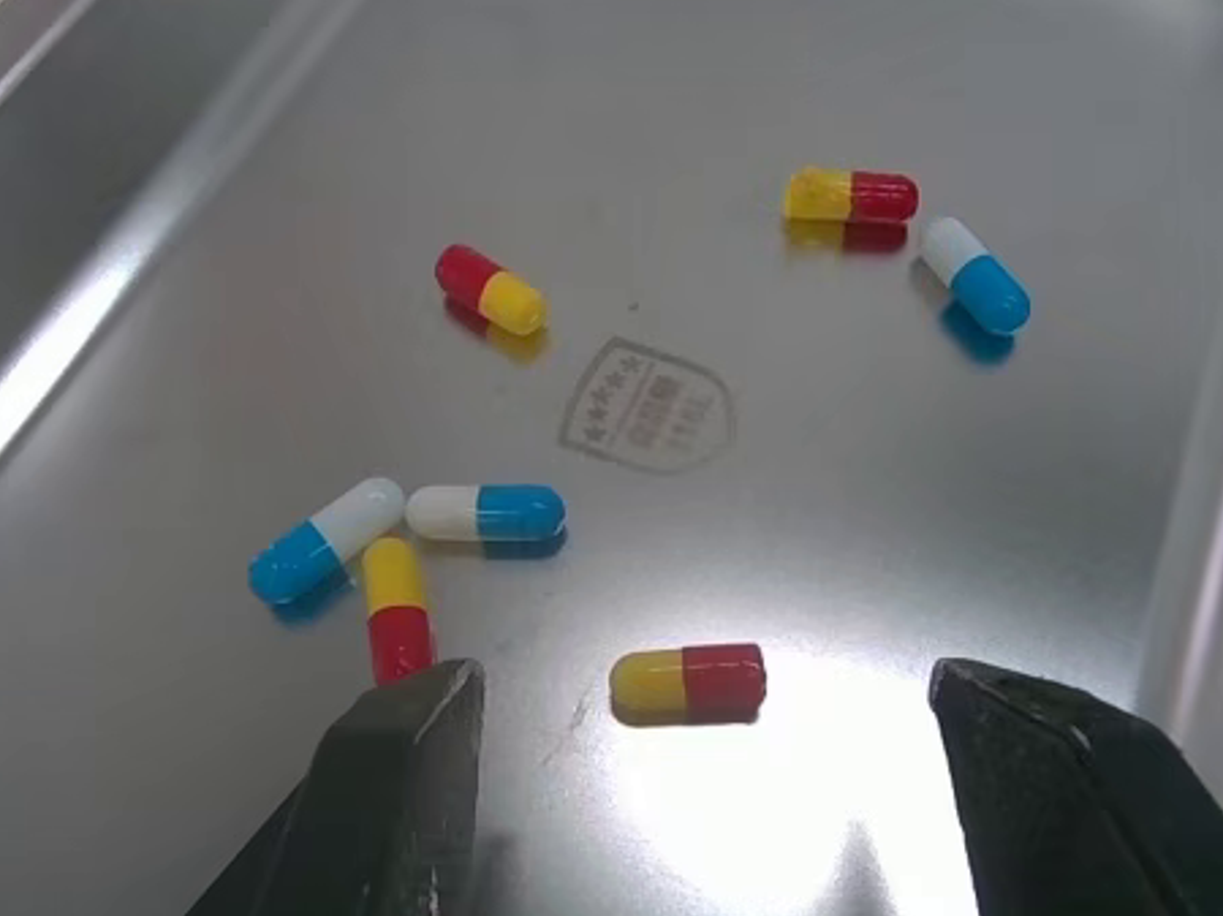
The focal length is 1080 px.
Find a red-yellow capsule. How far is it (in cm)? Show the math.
Position in the image: (688, 680)
Endpoints: (609, 688), (764, 683)
Size in pixels = √((764 - 609)² + (688 - 683)²) = 155 px
True size ≈ 1.8 cm
Distance from the camera = focal length · true size / size in pixels = 1080 · 1.8 / 155 = 12.5 cm
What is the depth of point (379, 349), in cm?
15.7
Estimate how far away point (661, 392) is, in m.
0.152
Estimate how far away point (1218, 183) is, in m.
0.161
